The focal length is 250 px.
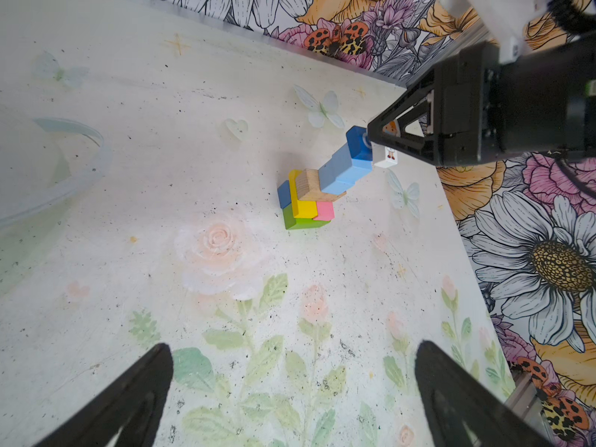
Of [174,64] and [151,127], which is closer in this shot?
[151,127]

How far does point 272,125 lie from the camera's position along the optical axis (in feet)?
1.30

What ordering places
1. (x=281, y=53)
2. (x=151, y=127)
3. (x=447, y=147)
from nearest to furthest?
(x=447, y=147)
(x=151, y=127)
(x=281, y=53)

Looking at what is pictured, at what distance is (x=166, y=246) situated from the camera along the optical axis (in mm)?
273

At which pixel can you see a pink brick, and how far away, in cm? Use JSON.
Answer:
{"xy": [325, 211], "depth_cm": 34.5}

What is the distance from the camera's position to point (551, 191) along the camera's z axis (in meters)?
0.53

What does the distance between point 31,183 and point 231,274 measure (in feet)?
0.67

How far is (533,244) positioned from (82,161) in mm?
808

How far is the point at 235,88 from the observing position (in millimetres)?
378

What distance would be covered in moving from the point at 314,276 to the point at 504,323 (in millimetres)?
563

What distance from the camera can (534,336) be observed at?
1.892 feet

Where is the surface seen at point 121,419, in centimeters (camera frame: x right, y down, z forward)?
(-4.7, 4.9, 6.9)

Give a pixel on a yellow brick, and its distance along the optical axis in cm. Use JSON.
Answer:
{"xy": [303, 209], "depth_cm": 32.6}

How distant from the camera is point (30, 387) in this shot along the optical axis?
7.78 inches

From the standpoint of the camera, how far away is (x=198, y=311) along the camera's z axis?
272 mm

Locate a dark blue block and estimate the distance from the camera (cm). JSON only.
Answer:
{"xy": [357, 142], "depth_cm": 25.6}

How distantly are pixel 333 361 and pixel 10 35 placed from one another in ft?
1.64

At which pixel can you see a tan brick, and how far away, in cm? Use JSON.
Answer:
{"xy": [308, 183], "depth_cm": 30.4}

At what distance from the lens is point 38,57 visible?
25.7cm

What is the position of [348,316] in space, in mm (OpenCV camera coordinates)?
(73, 126, 372)

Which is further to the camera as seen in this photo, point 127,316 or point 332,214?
point 332,214
